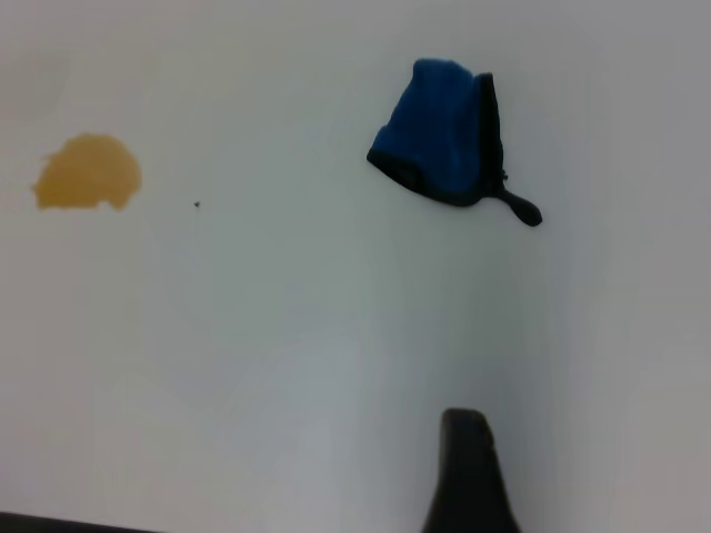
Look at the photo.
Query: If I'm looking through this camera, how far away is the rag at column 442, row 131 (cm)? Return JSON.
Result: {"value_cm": 51.9}
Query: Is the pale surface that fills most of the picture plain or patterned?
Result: Mostly plain
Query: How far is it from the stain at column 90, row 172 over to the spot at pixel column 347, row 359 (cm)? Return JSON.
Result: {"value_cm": 25.6}
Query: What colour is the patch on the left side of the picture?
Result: Yellowish orange
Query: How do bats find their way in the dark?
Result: Many bats make high-pitched sounds and listen for the echoes.
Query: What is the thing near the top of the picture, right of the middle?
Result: A piece of cloth with dark edging
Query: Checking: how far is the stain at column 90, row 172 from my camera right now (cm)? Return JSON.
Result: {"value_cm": 54.7}
